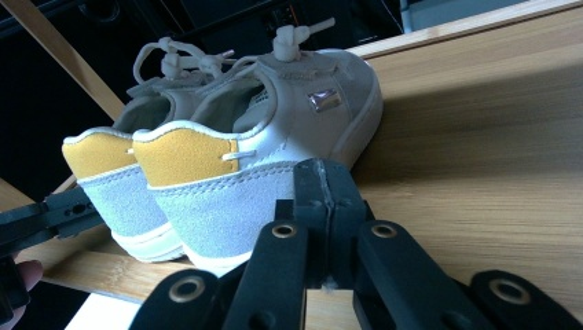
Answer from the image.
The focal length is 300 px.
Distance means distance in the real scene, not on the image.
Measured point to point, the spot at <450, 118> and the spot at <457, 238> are 72 millimetres apart.
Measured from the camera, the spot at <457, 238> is 108 millimetres away.
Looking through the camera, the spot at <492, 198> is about 114 millimetres away.
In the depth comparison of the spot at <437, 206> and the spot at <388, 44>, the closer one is the spot at <437, 206>.
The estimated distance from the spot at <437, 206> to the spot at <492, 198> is 20 millimetres.
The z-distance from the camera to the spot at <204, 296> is 55 millimetres.
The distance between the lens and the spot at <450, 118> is 154 millimetres.
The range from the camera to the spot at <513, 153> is 125 millimetres.
